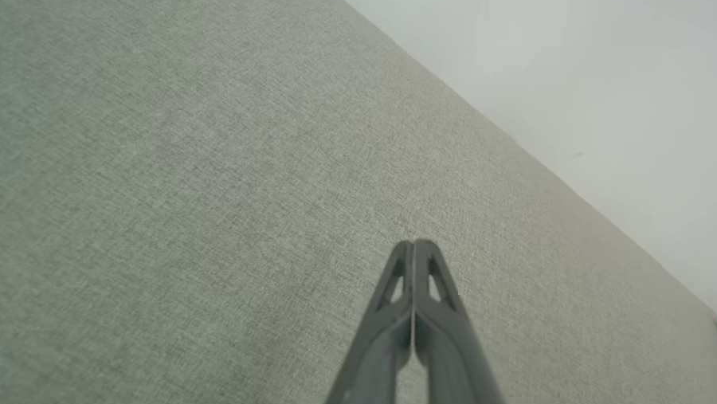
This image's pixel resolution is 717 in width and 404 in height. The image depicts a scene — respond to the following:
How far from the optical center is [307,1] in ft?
1.173

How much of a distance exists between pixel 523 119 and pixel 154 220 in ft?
1.857

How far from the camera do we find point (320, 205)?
20.7 cm

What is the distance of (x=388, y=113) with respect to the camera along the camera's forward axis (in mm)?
297

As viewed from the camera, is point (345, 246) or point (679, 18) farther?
point (679, 18)

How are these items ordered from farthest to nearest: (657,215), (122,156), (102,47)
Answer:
(657,215), (102,47), (122,156)

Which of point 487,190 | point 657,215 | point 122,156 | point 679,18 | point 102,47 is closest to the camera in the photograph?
point 122,156

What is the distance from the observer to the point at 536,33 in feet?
1.731

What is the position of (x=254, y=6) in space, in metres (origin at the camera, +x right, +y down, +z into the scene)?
(-0.074, -0.141, 0.300)

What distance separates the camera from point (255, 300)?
16.4 centimetres

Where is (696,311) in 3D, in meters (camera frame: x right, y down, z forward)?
(0.436, 0.138, 0.423)

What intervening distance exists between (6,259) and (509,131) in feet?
2.008

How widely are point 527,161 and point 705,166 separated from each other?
393 millimetres

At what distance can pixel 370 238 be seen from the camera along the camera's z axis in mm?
210

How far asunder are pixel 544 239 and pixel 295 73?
0.229m

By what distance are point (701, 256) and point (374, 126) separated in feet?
2.391

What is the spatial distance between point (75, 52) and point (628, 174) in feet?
2.292

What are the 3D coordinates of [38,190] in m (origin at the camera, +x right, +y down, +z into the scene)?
(-0.117, -0.004, 0.152)

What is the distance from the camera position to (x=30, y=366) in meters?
0.120

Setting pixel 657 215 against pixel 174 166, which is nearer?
pixel 174 166

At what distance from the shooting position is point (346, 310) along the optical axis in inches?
7.05

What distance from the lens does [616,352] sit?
25.9 centimetres
